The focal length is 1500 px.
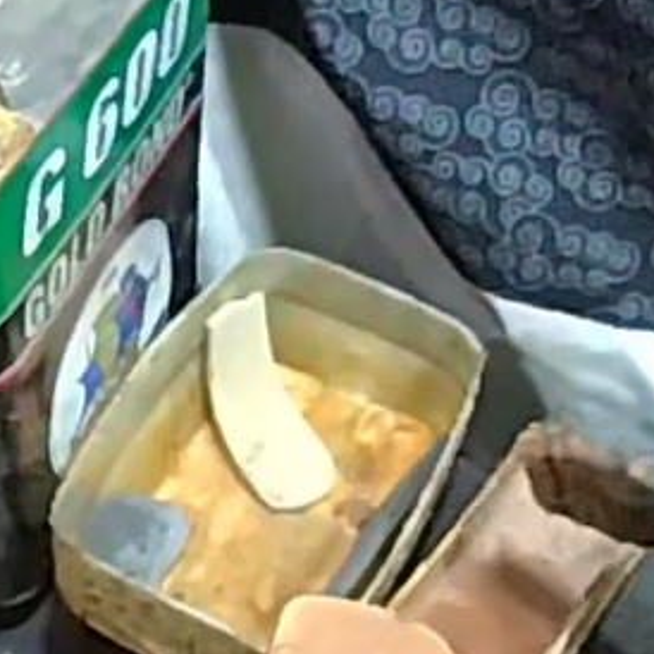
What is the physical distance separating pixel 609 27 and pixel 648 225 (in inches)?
4.41

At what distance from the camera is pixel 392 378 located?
25.44 inches

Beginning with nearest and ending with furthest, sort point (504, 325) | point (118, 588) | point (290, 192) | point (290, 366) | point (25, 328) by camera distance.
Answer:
1. point (25, 328)
2. point (118, 588)
3. point (290, 366)
4. point (504, 325)
5. point (290, 192)

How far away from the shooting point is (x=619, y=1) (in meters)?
0.681

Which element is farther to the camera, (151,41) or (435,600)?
(435,600)

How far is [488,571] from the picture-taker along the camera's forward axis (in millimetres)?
610

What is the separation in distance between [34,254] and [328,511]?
0.214 m

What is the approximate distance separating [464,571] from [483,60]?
25.8cm

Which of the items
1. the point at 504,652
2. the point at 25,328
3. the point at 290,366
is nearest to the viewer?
the point at 25,328

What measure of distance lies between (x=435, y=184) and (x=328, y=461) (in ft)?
0.578

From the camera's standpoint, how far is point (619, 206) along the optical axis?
75.5cm

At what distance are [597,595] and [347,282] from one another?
0.166m

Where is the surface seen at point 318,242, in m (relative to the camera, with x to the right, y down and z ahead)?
(-0.005, -0.049, 0.888)

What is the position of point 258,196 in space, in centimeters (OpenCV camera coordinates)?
(-4.0, -7.6, 89.1)

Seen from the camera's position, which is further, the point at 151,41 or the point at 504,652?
the point at 504,652

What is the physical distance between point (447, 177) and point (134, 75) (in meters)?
0.289

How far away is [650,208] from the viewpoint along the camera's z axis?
0.753 metres

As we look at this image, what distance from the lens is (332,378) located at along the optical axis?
2.175 feet

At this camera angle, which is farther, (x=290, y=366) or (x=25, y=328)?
(x=290, y=366)

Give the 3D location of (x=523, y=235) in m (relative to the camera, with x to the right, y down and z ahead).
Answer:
(0.098, -0.045, 0.756)

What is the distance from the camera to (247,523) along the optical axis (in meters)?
0.623

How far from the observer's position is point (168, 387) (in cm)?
62.2

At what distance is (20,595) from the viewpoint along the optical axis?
0.594 m
